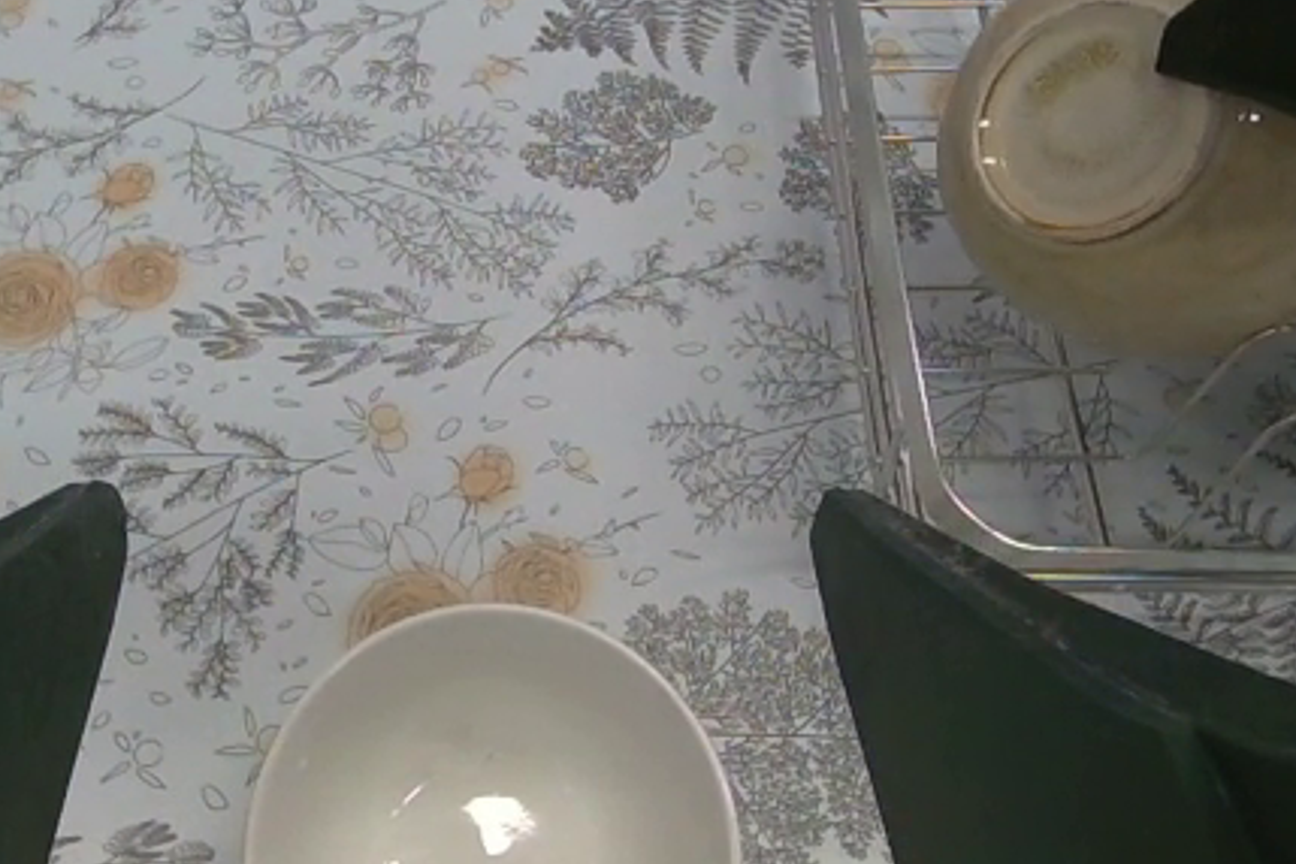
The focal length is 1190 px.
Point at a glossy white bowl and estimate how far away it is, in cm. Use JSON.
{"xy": [496, 853], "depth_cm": 33.3}
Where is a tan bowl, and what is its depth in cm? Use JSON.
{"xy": [1161, 219], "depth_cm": 27.9}
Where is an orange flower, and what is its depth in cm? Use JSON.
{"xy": [22, 300], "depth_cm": 41.3}
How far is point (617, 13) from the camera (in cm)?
46.7
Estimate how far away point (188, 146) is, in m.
0.44
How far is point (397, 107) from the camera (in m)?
0.45
